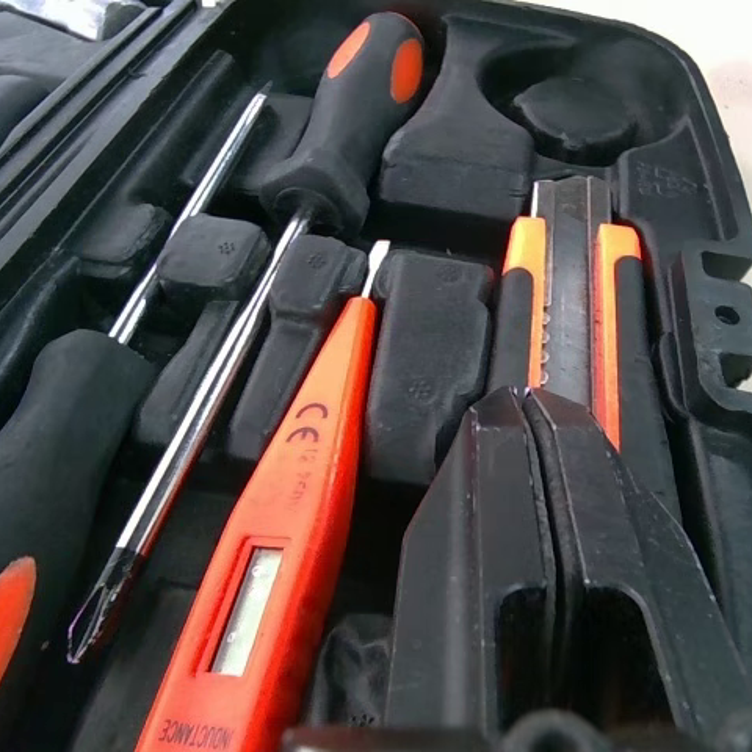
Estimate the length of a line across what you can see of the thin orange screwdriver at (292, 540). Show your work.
Physical span ≈ 1.7 cm
Opposite edges: (229, 516), (340, 559)
Apparent span = √((340 − 229)² + (559 − 516)²) = 119 px
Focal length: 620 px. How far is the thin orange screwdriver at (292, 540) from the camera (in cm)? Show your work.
Depth = focal length × physical span / apparent span = 620 × 1.7 / 119 = 8.9 cm
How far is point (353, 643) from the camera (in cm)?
8.5
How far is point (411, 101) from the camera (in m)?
0.167
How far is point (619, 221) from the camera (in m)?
0.144
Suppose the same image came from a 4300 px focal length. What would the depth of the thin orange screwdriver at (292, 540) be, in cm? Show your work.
Depth = focal length × physical span / apparent span = 4300 × 1.7 / 119 = 61.4 cm
